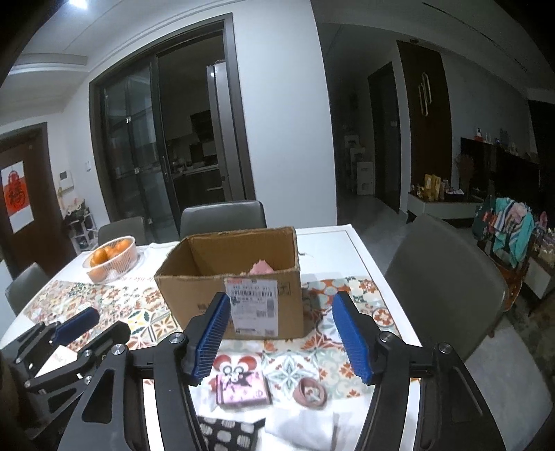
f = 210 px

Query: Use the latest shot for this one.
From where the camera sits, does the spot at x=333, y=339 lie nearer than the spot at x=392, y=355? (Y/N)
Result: N
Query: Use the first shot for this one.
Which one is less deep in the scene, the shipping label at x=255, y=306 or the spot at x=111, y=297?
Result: the shipping label at x=255, y=306
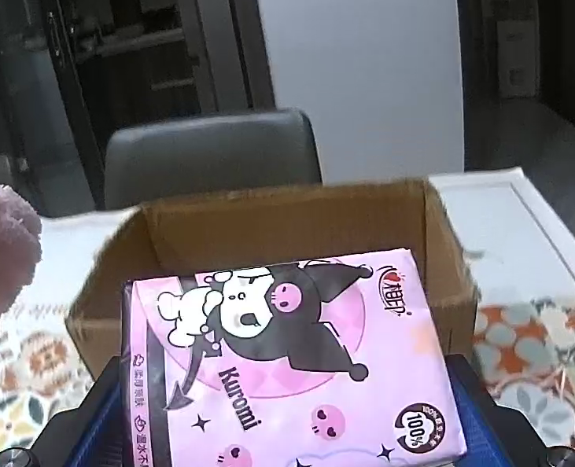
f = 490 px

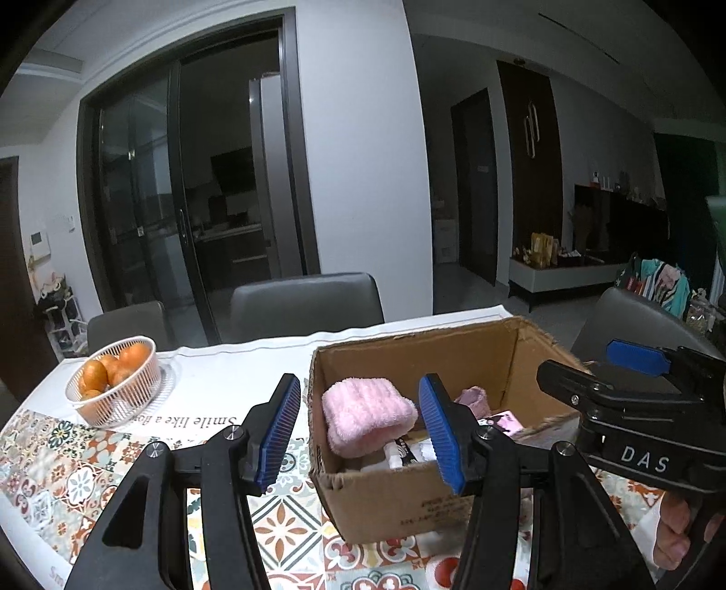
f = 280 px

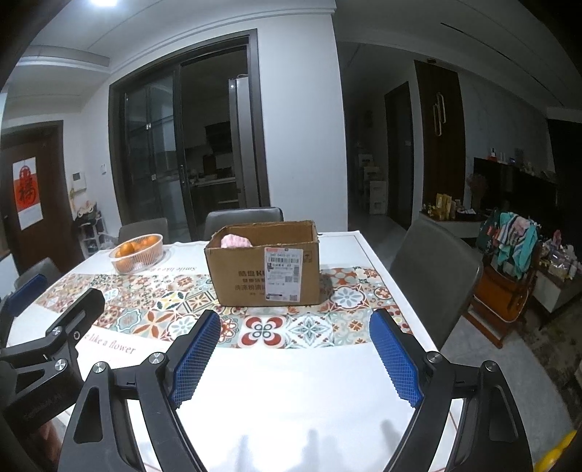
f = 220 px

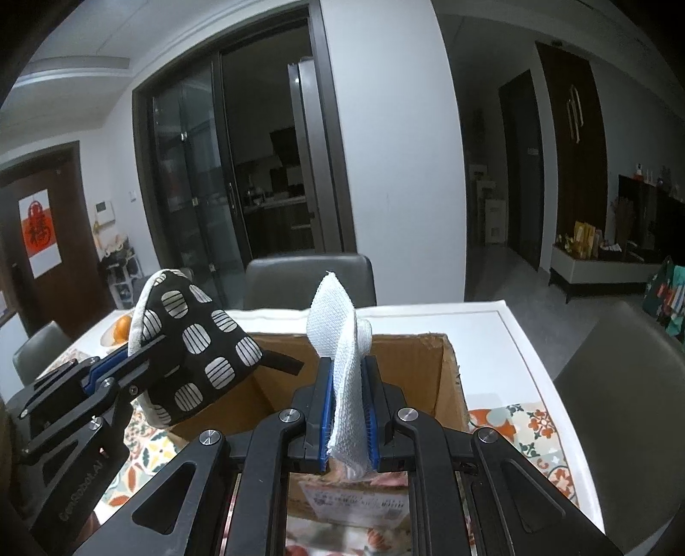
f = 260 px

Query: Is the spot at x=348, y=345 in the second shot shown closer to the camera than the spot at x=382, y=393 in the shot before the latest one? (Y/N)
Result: Y
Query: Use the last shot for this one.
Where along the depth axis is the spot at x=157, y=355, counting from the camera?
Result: 10.8 cm
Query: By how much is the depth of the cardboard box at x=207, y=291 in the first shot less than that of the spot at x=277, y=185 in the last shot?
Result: 315.1 cm
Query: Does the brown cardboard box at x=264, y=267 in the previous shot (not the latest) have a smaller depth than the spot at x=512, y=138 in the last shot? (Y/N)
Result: Y
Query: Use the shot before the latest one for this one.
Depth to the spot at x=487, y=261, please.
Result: 105.5 cm
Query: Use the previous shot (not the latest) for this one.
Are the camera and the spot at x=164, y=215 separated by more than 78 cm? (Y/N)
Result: Y
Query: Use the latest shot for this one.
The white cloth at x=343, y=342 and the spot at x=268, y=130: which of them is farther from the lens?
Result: the spot at x=268, y=130
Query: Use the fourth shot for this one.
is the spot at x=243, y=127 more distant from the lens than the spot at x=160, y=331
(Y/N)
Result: Y
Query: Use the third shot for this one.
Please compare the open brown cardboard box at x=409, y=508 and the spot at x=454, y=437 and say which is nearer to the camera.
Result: the spot at x=454, y=437
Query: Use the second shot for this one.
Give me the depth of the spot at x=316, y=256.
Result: 38.1 cm
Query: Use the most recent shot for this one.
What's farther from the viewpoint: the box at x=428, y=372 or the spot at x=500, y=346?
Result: the spot at x=500, y=346
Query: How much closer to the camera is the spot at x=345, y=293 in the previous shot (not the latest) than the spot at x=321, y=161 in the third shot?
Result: 65.6 cm
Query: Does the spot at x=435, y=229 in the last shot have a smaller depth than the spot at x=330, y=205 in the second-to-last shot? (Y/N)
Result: Y
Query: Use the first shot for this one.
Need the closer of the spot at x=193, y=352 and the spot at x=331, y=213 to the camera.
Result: the spot at x=193, y=352
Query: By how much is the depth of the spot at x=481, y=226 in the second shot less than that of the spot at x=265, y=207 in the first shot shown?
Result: 101.0 cm
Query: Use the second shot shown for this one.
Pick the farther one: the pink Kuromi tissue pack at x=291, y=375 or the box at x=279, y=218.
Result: the box
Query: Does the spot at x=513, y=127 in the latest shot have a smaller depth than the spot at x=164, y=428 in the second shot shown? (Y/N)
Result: N
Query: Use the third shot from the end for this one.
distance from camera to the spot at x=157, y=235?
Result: 128.4 cm
